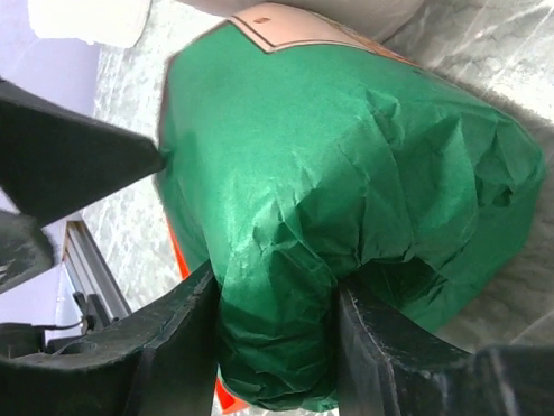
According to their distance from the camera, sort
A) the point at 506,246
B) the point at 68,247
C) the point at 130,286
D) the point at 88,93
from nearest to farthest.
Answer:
1. the point at 506,246
2. the point at 130,286
3. the point at 88,93
4. the point at 68,247

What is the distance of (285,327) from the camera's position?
10.8 centimetres

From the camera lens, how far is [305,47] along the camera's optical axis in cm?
13.6

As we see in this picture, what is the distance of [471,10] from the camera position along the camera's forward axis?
7.02 inches

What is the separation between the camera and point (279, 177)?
10.6 centimetres

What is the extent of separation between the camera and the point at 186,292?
110 mm

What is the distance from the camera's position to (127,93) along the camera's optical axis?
0.53 m

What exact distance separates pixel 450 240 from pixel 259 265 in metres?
0.05

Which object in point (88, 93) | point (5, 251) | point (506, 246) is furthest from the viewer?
point (88, 93)

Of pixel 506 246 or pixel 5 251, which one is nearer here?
pixel 5 251

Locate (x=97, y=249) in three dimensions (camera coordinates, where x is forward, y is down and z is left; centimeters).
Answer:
(63.2, 5.9, 25.5)

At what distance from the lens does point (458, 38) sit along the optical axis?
0.601 feet

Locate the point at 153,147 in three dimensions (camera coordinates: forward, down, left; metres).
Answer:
(0.172, -0.023, 0.048)

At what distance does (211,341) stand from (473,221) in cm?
7.6

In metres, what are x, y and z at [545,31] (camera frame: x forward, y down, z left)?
(0.155, -0.063, -0.097)

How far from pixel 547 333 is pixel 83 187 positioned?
0.606 feet

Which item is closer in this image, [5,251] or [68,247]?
[5,251]

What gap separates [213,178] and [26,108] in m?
0.10

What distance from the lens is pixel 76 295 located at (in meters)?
0.58

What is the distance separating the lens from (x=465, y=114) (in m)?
0.11

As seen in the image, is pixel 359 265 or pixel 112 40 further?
pixel 112 40
